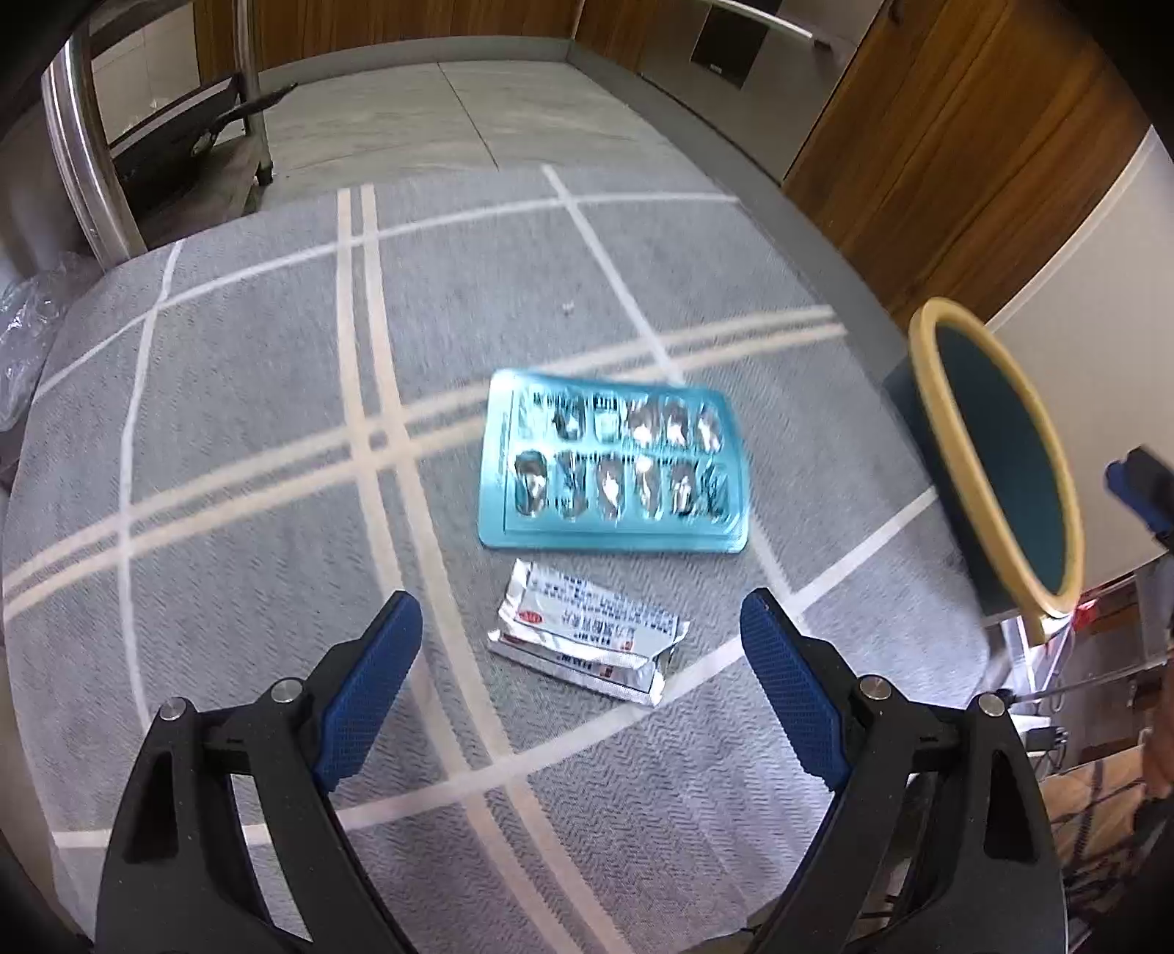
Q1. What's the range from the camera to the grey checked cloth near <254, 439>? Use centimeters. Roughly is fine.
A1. 14 cm.

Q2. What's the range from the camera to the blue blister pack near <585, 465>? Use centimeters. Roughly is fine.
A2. 15 cm.

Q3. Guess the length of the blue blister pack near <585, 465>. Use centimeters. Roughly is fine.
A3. 10 cm.

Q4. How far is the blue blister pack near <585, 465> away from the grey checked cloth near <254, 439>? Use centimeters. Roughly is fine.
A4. 13 cm.

